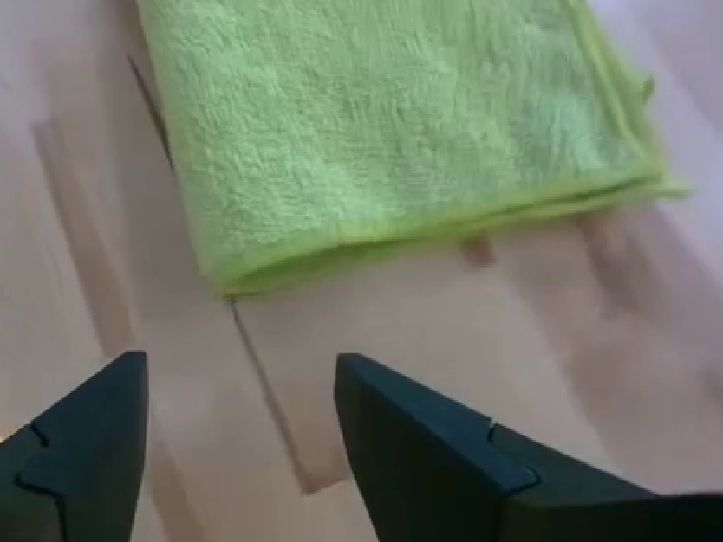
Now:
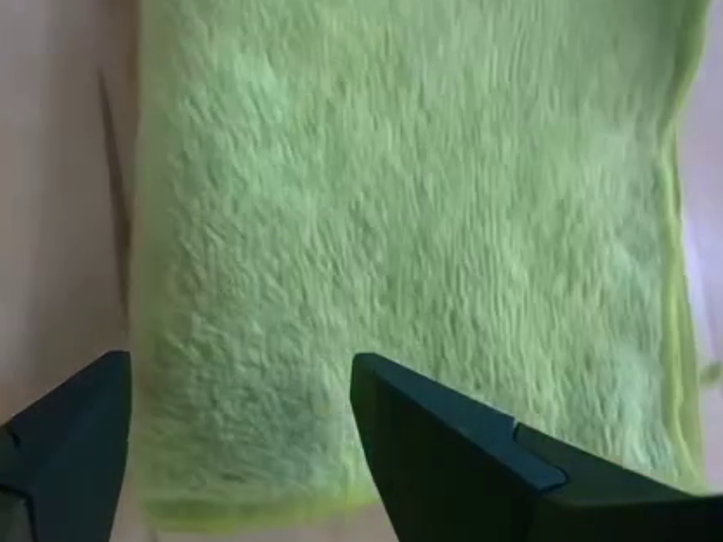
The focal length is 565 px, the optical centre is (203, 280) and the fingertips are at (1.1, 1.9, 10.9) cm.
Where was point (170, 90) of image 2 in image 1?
[162, 39]
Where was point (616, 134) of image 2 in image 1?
out of view
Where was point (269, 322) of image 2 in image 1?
[256, 141]
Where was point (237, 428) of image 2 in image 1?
[248, 200]
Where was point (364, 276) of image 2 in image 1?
[321, 104]
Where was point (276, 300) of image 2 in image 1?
[258, 128]
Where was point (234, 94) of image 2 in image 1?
[199, 26]
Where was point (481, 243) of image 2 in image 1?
[407, 59]
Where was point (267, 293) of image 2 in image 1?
[251, 125]
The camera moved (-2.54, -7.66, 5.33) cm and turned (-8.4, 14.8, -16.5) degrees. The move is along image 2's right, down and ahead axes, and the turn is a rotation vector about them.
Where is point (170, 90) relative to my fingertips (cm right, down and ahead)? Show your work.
In image 1: (162, 39)
Lens distortion: small
Without the rotation = (162, 39) rotated by (8.4, -14.8, 16.5) degrees = (95, -102)
Disparity in y = -102 - 90 = -192 px
Pixels from centre = -102 - 280 = -382 px
Depth = (focal length * move down - pixels from centre * move ahead) / disparity = (565 * (-7.66) - (-382) * 5.33) / (-192) = (-4327.9 - (-2036.06)) / (-192) = -2291.84 / (-192) = 11.9 cm
Right of the camera = (x - centre x) * depth / focal length = (170 - 203) * 11.9 / 565 = -0.7 cm
Down from the camera = (y - centre y) * depth / focal length = (90 - 280) * 11.9 / 565 = -4.0 cm
From the fingertips = (right, down, depth) - fingertips = (-0.7, -4.0, 11.9) - (1.1, 1.9, 10.9) = (-1.8, -5.9, 1.0) cm
Between the fingers? no
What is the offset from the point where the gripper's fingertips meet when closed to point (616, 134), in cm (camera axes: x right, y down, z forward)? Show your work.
In image 1: out of view, so can't triangulate
Estimated depth: about 15.0 cm
Right of the camera = (x - centre x) * depth / focal length = (616 - 203) * 15.0 / 565 = 11.0 cm
Down from the camera = (y - centre y) * depth / focal length = (134 - 280) * 15.0 / 565 = -3.9 cm
From the fingertips = (right, down, depth) - fingertips = (11.0, -3.9, 15.0) - (1.1, 1.9, 10.9) = (9.9, -5.8, 4.1) cm
Between the fingers? no
